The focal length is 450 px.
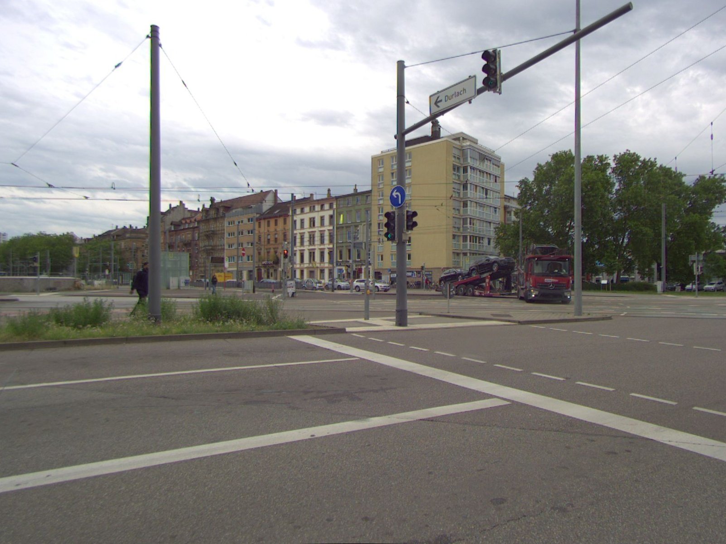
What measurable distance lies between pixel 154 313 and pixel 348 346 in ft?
17.1

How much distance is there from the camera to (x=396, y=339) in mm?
9703

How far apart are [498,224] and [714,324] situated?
57.7 meters

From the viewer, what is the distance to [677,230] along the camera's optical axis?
6461 centimetres

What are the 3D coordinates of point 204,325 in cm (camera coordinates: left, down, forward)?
(349, 114, 980)

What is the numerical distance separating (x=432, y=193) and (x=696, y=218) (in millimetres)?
37210

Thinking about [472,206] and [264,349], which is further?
[472,206]

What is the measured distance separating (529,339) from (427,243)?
62.5 meters

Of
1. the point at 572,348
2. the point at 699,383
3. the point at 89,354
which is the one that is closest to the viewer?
the point at 699,383

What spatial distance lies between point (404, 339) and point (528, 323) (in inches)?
210

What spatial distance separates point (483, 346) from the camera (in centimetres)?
888

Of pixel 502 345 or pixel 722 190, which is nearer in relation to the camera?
pixel 502 345

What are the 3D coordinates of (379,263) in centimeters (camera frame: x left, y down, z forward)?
(-287, -138, 7862)

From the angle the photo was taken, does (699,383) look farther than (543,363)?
No

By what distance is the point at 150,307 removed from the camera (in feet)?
35.1

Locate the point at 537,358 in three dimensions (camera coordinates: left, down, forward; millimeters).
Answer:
(-3011, 1444, 7731)

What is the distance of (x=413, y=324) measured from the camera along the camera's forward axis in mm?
12113

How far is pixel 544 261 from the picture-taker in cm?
2946

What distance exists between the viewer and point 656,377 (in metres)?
6.52

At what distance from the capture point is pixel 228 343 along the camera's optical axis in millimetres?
8668

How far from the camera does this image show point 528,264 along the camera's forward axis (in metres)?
29.0

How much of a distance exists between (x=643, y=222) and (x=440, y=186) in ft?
93.1

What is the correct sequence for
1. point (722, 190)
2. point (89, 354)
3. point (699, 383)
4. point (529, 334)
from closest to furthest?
point (699, 383) → point (89, 354) → point (529, 334) → point (722, 190)
